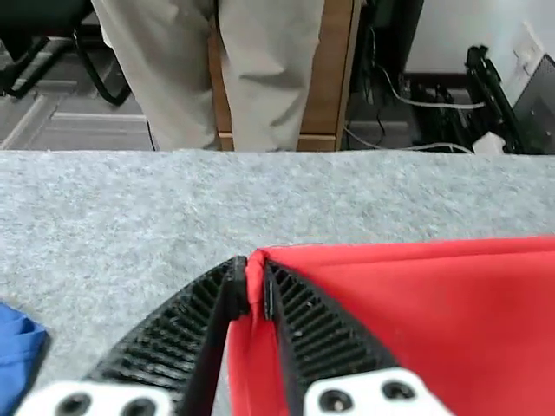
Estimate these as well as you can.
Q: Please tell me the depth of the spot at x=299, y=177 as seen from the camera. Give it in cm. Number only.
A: 32.9
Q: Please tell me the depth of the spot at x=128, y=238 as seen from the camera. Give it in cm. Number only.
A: 30.9
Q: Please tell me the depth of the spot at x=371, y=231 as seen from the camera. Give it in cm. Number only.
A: 28.7
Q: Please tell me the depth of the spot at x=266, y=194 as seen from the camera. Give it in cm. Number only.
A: 32.1
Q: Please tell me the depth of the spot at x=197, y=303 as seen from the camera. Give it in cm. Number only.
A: 10.6
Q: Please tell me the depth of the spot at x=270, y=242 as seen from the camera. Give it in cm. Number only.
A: 29.0
